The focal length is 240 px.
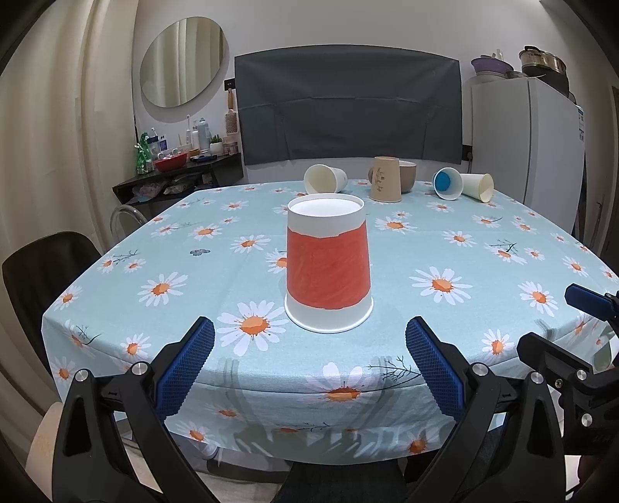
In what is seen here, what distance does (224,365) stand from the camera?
0.148 metres

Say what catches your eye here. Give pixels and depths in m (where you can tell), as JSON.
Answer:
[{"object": "pale yellow cup", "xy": [479, 187], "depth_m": 0.443}, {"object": "daisy tablecloth", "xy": [484, 248], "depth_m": 0.271}, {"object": "brown bowl", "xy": [407, 176], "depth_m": 0.477}, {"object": "brown cup", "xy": [386, 179], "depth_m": 0.436}, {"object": "dark chair", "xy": [43, 271]}, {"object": "blue-inside cup", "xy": [448, 183], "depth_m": 0.513}]

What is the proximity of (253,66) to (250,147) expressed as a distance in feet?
1.458

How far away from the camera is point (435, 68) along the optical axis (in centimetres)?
81.4

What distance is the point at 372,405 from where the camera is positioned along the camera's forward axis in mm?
146

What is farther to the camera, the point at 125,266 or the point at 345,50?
the point at 345,50

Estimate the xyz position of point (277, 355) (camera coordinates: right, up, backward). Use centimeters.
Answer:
(-2.2, -7.4, -15.6)

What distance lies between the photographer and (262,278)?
0.244 m

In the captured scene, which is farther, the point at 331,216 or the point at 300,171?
the point at 300,171

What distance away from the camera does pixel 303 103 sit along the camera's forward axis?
0.986 metres

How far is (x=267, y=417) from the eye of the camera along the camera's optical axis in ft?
0.510

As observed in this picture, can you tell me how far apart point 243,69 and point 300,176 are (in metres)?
0.658

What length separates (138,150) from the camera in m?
1.004

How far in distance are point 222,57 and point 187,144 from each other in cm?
52.2

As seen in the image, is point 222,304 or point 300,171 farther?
point 300,171

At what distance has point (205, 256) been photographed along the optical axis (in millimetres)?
293

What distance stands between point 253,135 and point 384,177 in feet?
2.921

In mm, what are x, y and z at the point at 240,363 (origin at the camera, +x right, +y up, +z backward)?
(-48, -78, -150)
